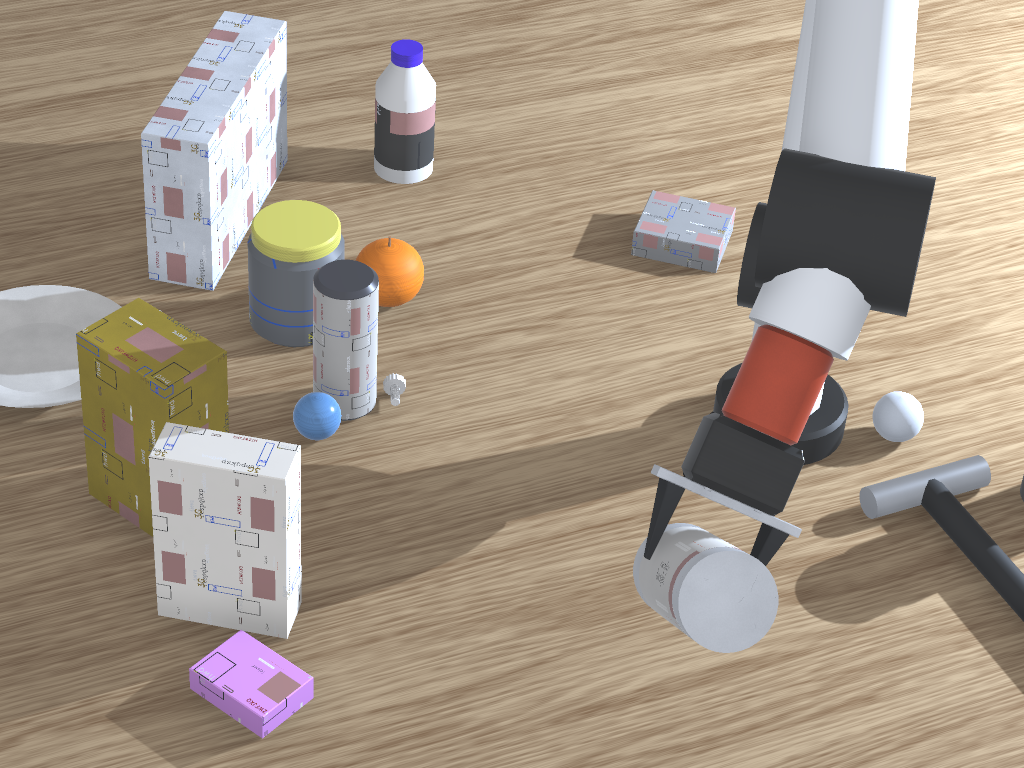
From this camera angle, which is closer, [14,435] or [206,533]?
[206,533]

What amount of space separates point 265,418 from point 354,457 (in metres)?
0.089

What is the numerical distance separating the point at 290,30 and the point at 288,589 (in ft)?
2.950

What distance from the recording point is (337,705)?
5.382ft

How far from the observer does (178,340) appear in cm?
170.1

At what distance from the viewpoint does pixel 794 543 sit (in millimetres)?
1804

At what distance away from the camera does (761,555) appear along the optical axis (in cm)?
135.2

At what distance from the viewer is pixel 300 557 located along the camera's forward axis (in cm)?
168.8

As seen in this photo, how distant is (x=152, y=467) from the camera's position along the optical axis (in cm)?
160.8

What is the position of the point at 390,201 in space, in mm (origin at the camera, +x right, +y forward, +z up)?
(-116, 2150, 174)

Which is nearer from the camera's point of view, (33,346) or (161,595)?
(161,595)

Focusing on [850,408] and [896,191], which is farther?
[850,408]

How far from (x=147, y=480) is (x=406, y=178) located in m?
0.546

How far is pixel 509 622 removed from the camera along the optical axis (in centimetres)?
171.7

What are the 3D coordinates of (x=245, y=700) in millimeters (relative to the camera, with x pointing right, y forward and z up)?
(-190, 1609, -226)

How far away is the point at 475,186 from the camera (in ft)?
7.146

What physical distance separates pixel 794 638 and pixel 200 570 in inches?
17.80
